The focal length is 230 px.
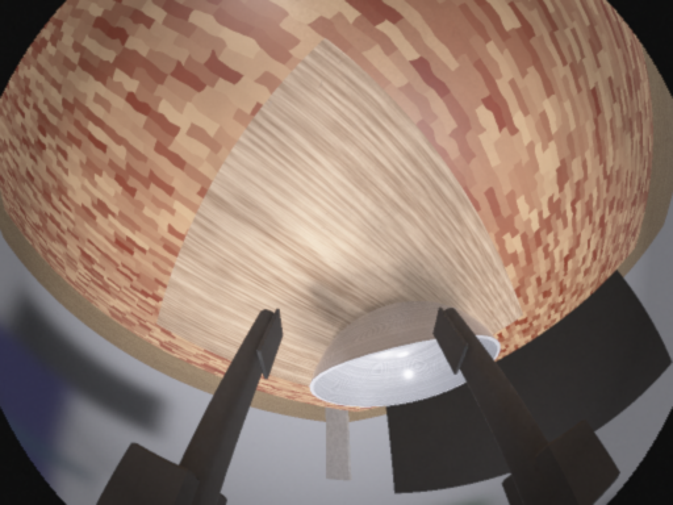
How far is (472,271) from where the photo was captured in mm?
190

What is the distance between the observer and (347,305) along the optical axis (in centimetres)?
21.3

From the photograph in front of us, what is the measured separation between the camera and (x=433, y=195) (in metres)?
0.142

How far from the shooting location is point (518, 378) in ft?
1.347

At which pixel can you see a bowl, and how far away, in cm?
(393, 367), 26.5 cm

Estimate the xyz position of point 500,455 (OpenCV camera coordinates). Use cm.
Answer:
(41.5, 51.5, 30.9)

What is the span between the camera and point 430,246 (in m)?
0.170

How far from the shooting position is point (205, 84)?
0.300ft

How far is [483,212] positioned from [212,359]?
1.348ft

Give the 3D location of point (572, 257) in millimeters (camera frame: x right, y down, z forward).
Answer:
(308, 6, 186)

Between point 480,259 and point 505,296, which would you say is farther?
point 505,296

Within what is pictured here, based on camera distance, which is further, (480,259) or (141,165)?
(480,259)

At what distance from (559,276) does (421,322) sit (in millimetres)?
257

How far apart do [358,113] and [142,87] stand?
142mm

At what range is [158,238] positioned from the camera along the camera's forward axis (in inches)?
6.21

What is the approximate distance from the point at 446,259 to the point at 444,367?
0.506ft

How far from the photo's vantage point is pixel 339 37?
8.1 cm

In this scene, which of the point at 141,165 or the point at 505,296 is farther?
the point at 505,296
